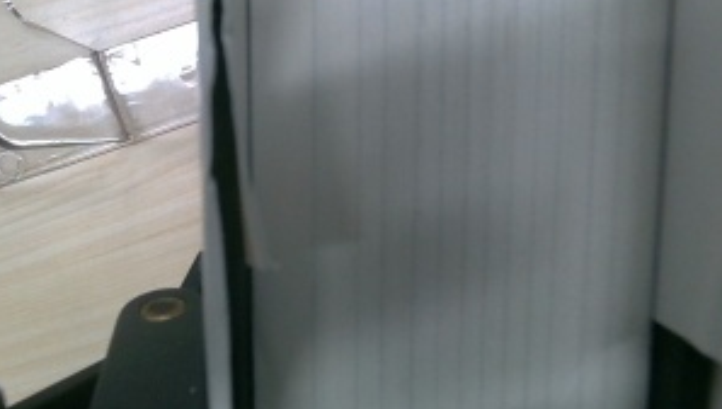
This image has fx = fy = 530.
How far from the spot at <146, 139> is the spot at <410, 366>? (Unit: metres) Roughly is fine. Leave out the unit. 0.23
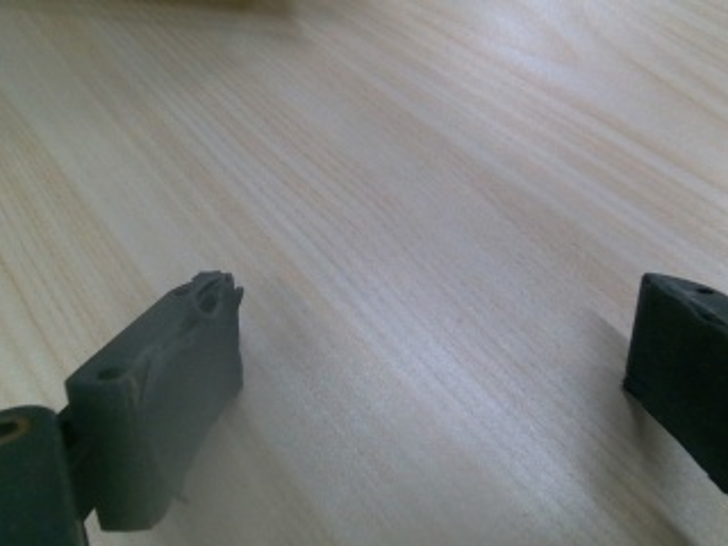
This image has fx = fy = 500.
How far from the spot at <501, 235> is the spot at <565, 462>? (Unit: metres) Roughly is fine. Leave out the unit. 0.05
